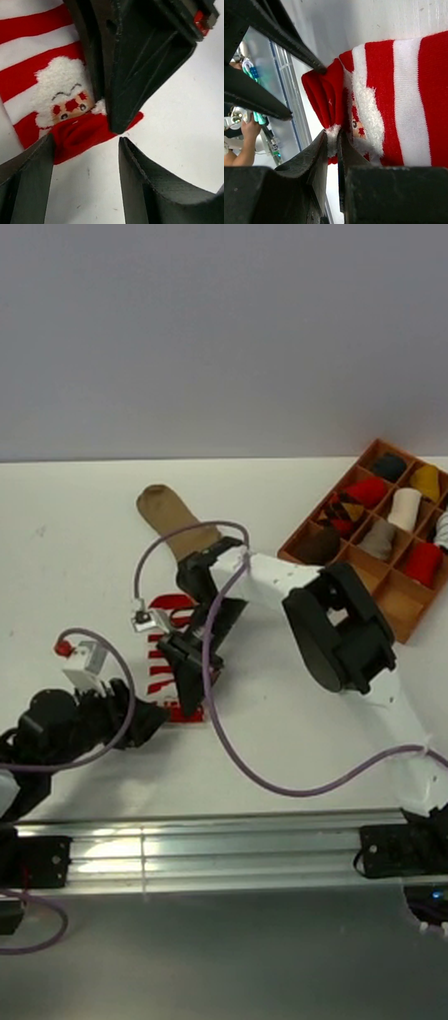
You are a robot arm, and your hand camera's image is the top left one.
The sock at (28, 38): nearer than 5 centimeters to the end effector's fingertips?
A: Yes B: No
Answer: B: No
